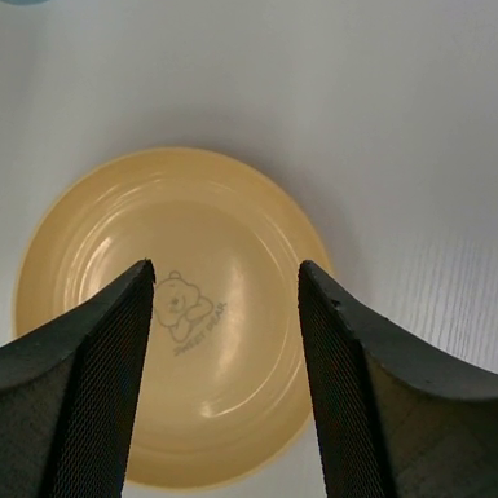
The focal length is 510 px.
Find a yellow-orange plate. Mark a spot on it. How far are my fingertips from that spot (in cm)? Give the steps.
Where the fingertips would meet: pixel (222, 268), depth ≈ 14.9 cm
Yellow-orange plate: pixel (225, 237), depth ≈ 31.2 cm
Forward = object depth − fingertip depth = 31.2 − 14.9 = 16.3 cm
Right of the fingertips ≈ -0.2 cm
Down from the fingertips ≈ 0.3 cm
Total distance = √(forward² + right² + down²) = √(16.3² + (-0.2)² + 0.3²) = 16.3 cm
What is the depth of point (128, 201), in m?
0.322
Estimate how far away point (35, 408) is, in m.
0.062
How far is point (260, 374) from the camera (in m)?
0.303
